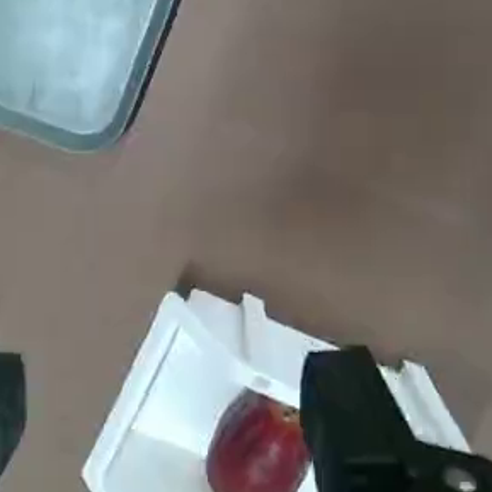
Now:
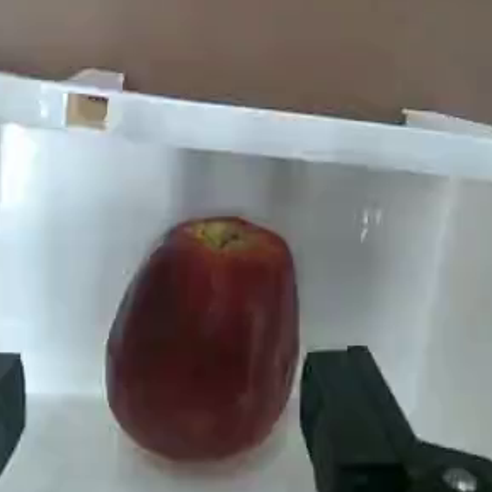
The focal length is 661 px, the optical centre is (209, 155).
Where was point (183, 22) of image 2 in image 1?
[301, 281]
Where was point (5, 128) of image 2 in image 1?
[191, 307]
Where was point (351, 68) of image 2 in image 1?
[382, 329]
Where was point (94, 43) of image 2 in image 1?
[251, 279]
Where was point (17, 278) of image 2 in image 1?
[170, 380]
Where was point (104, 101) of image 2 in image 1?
[268, 381]
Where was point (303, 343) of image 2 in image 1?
[308, 458]
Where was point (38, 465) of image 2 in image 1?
[161, 486]
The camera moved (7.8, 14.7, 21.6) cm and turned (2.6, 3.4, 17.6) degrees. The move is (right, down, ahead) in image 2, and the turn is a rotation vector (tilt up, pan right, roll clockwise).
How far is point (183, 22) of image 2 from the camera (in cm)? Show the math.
In image 1: (301, 281)
Lens distortion: small
Without the rotation = (301, 281) rotated by (-2.6, -3.4, -17.6) degrees = (301, 283)
Disparity in y = 283 - 22 = 261 px
Pixels from centre = 283 - 155 = 128 px
Depth = (focal length * move down - pixels from centre * move ahead) / disparity = (661 * 14.7 - 128 * 21.6) / 261 = (9716.7 - 2764.8) / 261 = 6951.9 / 261 = 26.6 cm
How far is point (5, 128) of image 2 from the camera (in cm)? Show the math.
In image 1: (191, 307)
Lens distortion: small
Without the rotation = (191, 307) rotated by (-2.6, -3.4, -17.6) degrees = (204, 343)
Disparity in y = 343 - 128 = 215 px
Pixels from centre = 343 - 155 = 188 px
Depth = (focal length * move down - pixels from centre * move ahead) / disparity = (661 * 14.7 - 188 * 21.6) / 215 = (9716.7 - 4060.8) / 215 = 5655.9 / 215 = 26.3 cm
